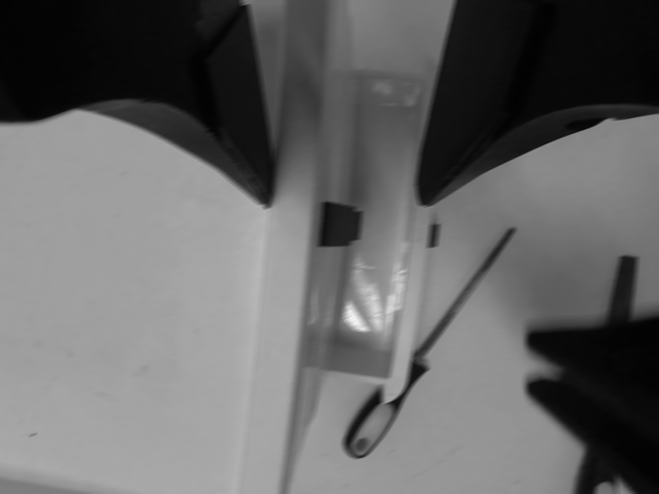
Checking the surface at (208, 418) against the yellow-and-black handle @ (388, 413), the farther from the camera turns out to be the yellow-and-black handle @ (388, 413).
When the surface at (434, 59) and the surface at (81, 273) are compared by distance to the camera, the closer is the surface at (81, 273).
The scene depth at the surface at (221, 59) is 8.3 centimeters.
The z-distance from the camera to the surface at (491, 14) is 8.5 centimeters.
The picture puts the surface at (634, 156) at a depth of 35.9 centimeters.
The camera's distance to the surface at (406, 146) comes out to 38.0 centimeters.
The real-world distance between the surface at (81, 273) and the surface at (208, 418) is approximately 7.6 centimeters.
